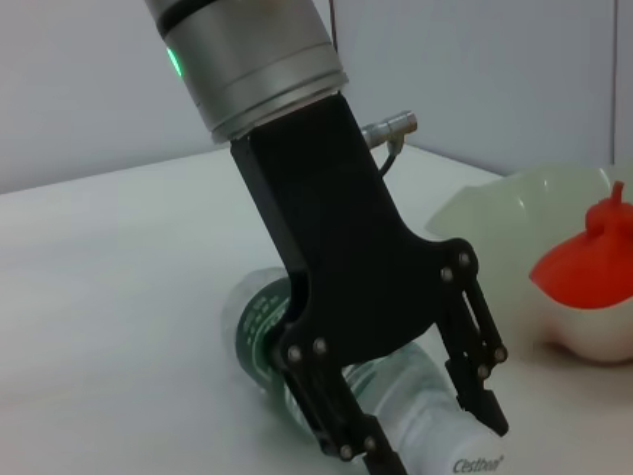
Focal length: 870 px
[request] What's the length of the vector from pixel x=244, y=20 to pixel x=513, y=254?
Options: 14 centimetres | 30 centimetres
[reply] 30 centimetres
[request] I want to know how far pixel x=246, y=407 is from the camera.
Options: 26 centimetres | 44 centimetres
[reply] 44 centimetres
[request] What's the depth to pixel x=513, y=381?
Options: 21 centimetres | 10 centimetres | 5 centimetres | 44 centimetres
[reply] 44 centimetres
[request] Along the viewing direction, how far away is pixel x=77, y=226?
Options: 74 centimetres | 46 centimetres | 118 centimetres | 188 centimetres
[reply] 74 centimetres
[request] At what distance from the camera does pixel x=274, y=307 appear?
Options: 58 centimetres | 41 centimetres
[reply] 41 centimetres
